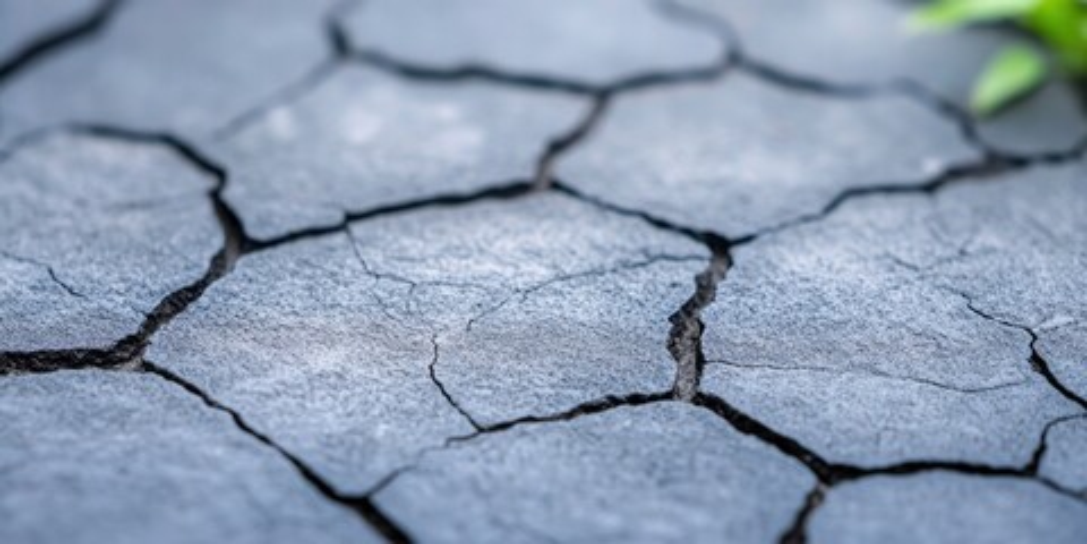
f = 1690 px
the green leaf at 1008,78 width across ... 0.016 m
